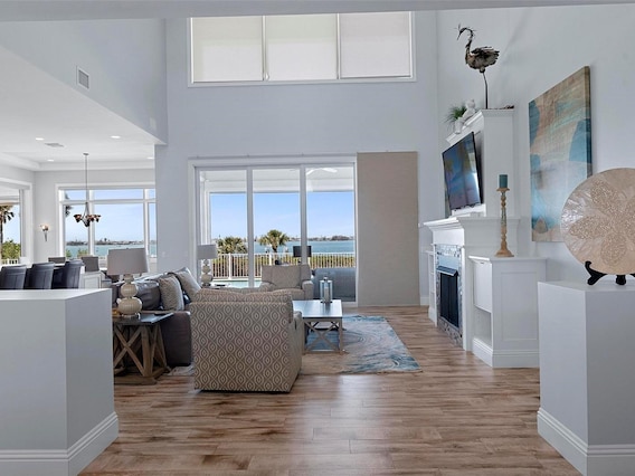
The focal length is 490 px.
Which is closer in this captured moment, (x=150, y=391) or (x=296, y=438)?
(x=296, y=438)

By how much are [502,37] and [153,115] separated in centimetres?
546

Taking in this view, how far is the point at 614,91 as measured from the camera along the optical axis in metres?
3.49

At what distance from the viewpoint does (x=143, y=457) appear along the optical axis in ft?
9.06

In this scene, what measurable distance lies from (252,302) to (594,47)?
330 centimetres

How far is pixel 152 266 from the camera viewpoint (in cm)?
1187

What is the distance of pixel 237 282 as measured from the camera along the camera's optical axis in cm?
901

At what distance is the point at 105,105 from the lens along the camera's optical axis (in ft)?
20.6

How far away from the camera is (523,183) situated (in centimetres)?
504

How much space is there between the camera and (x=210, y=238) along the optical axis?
9.03 meters

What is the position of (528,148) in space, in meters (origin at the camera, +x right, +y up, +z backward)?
(2.12, 0.91, -4.90)

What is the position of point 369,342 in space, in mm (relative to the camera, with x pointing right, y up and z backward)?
(601, -1208, -5635)

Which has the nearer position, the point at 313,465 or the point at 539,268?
the point at 313,465

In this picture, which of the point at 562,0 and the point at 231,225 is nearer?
the point at 562,0

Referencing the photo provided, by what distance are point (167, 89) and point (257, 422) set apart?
7.10 metres

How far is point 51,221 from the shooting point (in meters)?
12.1

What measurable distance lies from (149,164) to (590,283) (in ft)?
36.1

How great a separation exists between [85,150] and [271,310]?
749cm

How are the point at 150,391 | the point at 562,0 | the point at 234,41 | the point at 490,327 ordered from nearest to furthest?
1. the point at 562,0
2. the point at 150,391
3. the point at 490,327
4. the point at 234,41

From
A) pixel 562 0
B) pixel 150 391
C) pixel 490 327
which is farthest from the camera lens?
pixel 490 327

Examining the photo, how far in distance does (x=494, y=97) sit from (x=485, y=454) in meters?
4.31

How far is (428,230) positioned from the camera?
28.0ft

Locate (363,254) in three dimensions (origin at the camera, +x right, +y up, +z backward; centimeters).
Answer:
(82, -29, -863)
